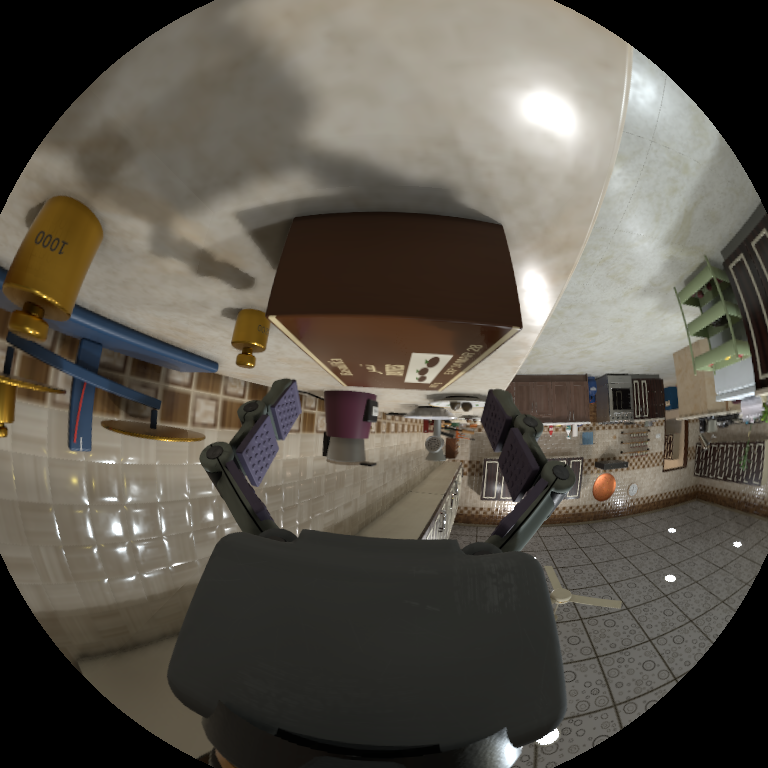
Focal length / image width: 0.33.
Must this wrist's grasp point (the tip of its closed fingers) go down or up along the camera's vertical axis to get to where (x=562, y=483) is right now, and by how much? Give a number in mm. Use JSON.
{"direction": "down", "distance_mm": 27}

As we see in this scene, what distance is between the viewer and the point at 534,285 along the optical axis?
0.124 m

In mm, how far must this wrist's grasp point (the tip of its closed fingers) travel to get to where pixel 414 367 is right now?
23

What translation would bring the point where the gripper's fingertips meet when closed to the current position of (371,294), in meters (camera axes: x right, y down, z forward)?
(-0.008, -0.038, -0.061)

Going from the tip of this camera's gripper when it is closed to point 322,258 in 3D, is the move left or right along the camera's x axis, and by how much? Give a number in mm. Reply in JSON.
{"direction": "left", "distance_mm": 26}

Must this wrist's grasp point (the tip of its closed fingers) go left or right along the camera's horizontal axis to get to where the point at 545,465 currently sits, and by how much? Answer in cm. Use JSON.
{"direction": "right", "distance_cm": 5.8}

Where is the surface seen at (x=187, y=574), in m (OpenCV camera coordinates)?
(-0.449, 0.435, 0.332)

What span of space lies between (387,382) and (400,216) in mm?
127

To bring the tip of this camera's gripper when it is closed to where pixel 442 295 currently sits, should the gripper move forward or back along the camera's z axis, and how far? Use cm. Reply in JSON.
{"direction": "back", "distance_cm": 6.1}

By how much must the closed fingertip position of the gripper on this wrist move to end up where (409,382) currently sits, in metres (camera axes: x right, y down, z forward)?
(0.015, -0.010, 0.049)

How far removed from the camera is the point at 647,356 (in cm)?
224.2

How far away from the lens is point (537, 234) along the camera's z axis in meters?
0.084

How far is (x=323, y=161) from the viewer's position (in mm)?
61

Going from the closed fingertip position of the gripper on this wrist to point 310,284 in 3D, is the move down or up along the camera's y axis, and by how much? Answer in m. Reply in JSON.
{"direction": "up", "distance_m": 0.044}

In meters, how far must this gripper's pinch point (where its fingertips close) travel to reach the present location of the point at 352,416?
0.503

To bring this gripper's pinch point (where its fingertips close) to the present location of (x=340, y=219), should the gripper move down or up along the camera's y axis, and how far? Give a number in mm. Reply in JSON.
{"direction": "up", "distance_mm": 75}

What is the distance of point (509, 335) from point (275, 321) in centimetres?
8.4

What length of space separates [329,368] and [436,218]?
4.19 inches

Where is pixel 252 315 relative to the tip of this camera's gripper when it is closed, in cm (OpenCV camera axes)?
(-10.9, -6.4, 3.8)

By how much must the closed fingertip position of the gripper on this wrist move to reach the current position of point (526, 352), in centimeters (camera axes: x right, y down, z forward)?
(15.2, -4.3, 10.5)
